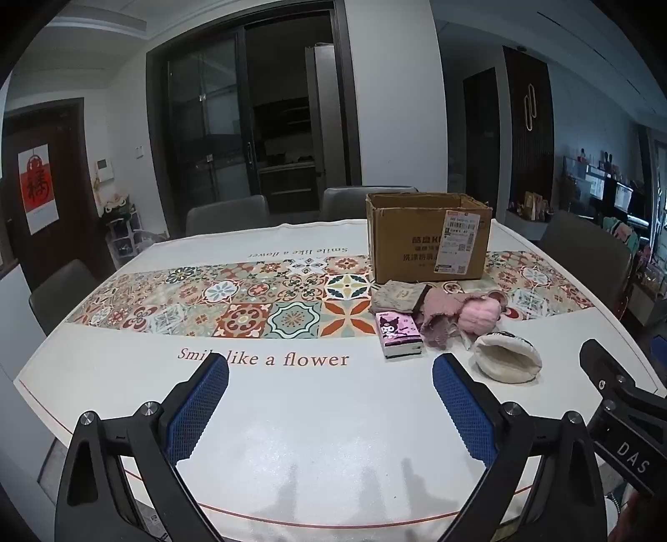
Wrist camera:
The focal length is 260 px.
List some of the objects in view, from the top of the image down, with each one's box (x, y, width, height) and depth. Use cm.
1. brown wooden door: [463, 68, 37, 148], 227.7 cm
2. gray chair: [320, 186, 98, 35], 88.9 cm
3. cardboard box: [366, 193, 126, 91], 43.1 cm
4. gray chair: [186, 195, 85, 42], 91.6 cm
5. pink knitted glove: [458, 297, 44, 39], 29.7 cm
6. pink tissue pack: [375, 311, 48, 48], 32.7 cm
7. white plush hat: [471, 331, 71, 53], 26.1 cm

